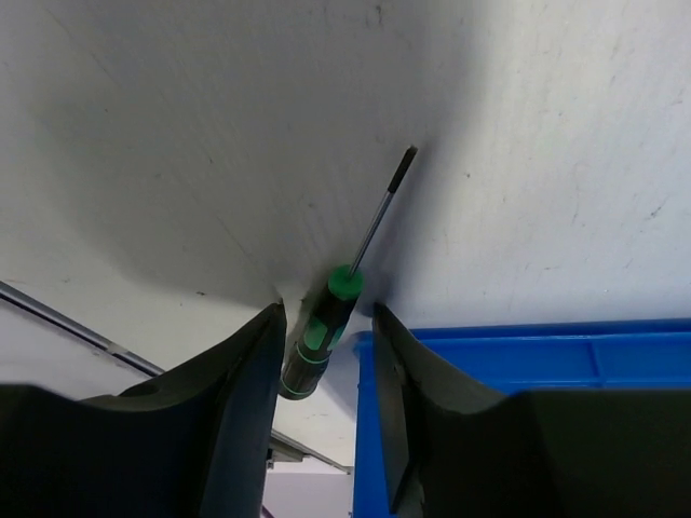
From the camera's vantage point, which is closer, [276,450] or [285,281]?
[285,281]

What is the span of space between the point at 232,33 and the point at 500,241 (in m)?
0.076

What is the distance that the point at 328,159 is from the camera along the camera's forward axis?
85 mm

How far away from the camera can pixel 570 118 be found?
0.073 meters

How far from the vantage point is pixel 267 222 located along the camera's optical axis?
4.12 inches

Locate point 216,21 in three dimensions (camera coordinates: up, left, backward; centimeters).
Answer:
(3.6, 1.9, -6.1)

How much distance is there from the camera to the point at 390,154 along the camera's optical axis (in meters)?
0.083

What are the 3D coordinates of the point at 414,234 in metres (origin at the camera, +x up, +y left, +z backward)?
(0.008, -0.017, -0.106)

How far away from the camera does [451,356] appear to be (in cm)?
15.5

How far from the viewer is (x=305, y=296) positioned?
13.9cm

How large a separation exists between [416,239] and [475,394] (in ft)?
0.147

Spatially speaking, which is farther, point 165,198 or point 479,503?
point 165,198

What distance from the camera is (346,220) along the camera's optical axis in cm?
10.2

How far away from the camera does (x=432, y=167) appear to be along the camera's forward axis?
0.085 m

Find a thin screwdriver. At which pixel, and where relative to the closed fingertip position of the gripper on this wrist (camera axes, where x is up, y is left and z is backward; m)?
(319, 337), offset (-0.007, 0.003, 0.008)

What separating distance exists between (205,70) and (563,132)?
0.207ft

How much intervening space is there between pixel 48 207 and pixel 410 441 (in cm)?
10.2

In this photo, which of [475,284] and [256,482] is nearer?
[256,482]
